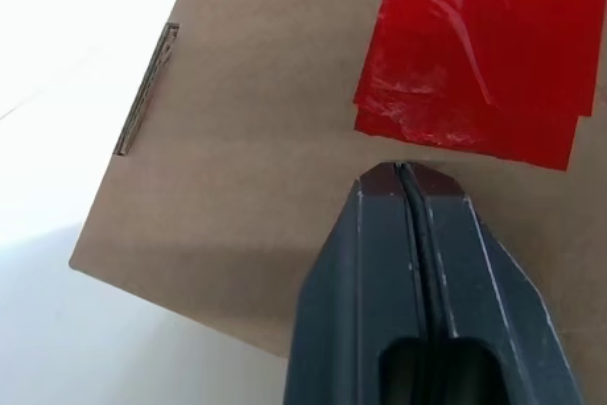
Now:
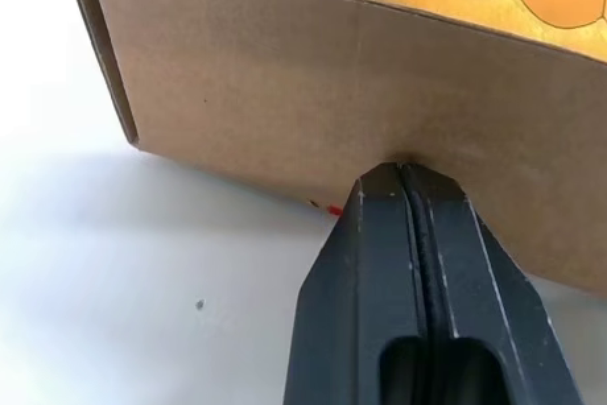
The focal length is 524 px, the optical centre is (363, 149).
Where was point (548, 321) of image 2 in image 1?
on the gripper
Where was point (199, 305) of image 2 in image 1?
out of view
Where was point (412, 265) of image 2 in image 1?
on the gripper
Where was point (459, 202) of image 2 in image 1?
on the gripper
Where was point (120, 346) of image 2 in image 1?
out of view
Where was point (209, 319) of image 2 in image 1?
out of view
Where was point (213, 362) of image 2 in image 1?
out of view
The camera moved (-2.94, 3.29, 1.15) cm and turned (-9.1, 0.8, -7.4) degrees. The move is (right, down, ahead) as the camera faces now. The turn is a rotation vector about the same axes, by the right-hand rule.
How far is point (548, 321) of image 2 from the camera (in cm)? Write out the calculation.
Match in image 1: it moves with the camera, so can't triangulate
Estimated depth ~ 6.1 cm
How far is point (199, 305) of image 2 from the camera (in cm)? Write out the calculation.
Match in image 1: out of view, so can't triangulate
Estimated depth ~ 10.8 cm
